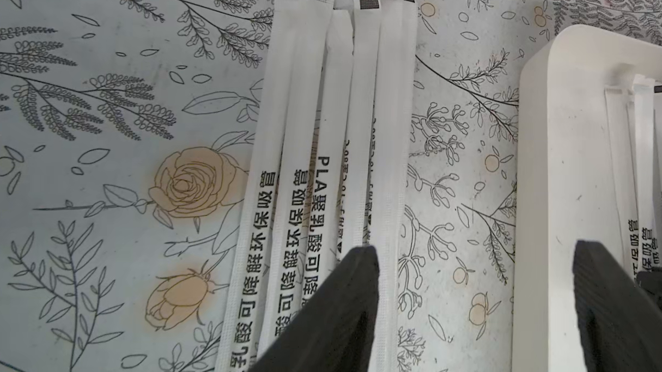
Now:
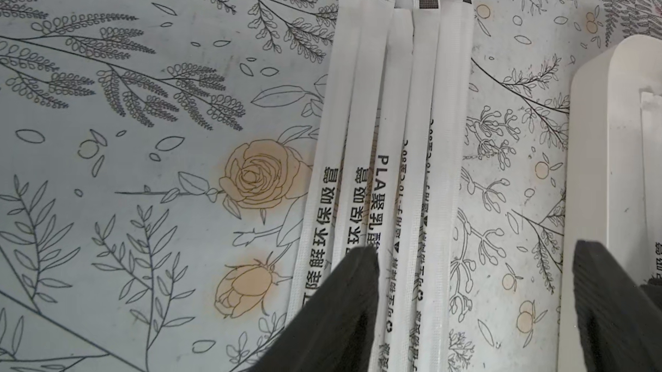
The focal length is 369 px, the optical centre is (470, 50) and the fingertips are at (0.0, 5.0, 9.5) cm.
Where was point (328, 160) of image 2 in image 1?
[265, 164]
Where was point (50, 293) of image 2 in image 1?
out of view
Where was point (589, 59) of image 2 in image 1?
[536, 51]
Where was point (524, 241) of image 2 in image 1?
[475, 234]
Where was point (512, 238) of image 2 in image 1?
[462, 232]
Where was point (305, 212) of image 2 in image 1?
[242, 218]
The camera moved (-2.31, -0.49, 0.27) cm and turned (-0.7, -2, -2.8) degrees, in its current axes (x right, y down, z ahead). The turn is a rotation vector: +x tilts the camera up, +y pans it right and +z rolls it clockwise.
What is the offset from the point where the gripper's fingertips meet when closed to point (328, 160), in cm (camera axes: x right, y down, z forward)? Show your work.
Same point in image 1: (265, 164)
Lens distortion: small
Corrected for the turn = (265, 164) rotated by (0.7, 2, 2.8) degrees = (277, 147)
Shift in x = 277 - 328 = -51 px
Pixels from centre = 277 - 470 = -193 px
Depth = (focal length * move right - pixels from centre * move ahead) / shift = (369 * (-2.31) - (-193) * 0.27) / (-51) = (-852.39 - (-52.11)) / (-51) = -800.28 / (-51) = 15.7 cm
Right of the camera ~ -6.0 cm
Down from the camera ~ 4.4 cm
From the fingertips = (right, down, depth) - fingertips = (-6.0, 4.4, 15.7) - (0.0, 5.0, 9.5) = (-6.0, -0.6, 6.2) cm
Between the fingers? no
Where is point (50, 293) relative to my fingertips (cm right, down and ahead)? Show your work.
Same point in image 1: out of view, so can't triangulate
Depth by eye ~ 12.2 cm
Right of the camera ~ -13.9 cm
Down from the camera ~ 7.5 cm
From the fingertips = (right, down, depth) - fingertips = (-13.9, 7.5, 12.2) - (0.0, 5.0, 9.5) = (-13.9, 2.5, 2.7) cm
Between the fingers? no
